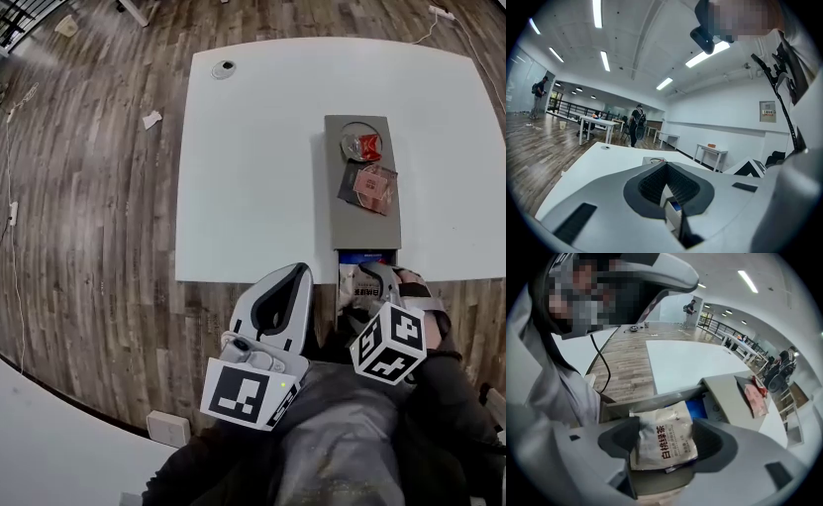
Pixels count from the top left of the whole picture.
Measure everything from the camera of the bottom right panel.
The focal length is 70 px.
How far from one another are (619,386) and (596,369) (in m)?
0.726

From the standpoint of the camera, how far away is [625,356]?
1440mm

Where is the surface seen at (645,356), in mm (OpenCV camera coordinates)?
(-402, -531, 1506)

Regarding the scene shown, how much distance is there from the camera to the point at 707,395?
120 mm

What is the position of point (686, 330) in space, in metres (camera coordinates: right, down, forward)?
(1.139, -2.701, 3.443)

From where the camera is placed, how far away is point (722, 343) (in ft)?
5.069

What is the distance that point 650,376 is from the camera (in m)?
1.174

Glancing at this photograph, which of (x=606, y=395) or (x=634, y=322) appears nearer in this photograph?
(x=634, y=322)

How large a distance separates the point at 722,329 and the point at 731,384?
20.007 feet

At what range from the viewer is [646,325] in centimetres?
293.9

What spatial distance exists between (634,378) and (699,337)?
333.7cm

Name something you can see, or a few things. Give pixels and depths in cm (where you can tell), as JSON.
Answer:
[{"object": "cream packet", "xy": [662, 433]}, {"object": "blue packet", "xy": [697, 409]}, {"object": "open drawer", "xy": [655, 400], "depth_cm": 9.6}]

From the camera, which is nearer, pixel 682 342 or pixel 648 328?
pixel 682 342

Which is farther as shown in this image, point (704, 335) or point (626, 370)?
point (704, 335)

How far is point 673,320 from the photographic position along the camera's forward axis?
4066 mm

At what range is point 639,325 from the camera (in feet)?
9.600

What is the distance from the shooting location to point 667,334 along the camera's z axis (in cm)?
258.6
